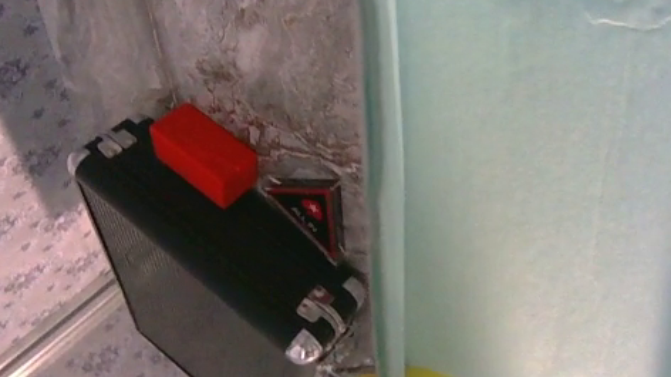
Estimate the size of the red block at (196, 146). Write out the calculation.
Real span ~ 6.8 cm
Edge pixels: (160, 118), (250, 189)
Apparent span = sqrt((250 - 160)**2 + (189 - 118)**2) = 115 px
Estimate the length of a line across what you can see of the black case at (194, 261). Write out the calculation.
Real span ~ 20.2 cm
Edge pixels: (68, 159), (317, 361)
Apparent span = sqrt((317 - 68)**2 + (361 - 159)**2) = 321 px
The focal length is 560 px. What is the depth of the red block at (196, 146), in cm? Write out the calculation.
Depth = focal length * real span / apparent span = 560 * 6.8 / 115 = 33.1 cm
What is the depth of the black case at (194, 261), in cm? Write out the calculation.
Depth = focal length * real span / apparent span = 560 * 20.2 / 321 = 35.2 cm
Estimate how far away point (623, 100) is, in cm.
13.2
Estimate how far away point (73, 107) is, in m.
0.477
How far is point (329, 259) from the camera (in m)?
0.346
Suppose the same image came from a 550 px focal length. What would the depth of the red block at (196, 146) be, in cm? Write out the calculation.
Depth = focal length * real span / apparent span = 550 * 6.8 / 115 = 32.5 cm
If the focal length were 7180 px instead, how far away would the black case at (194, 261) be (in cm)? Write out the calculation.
Depth = focal length * real span / apparent span = 7180 * 20.2 / 321 = 451.8 cm
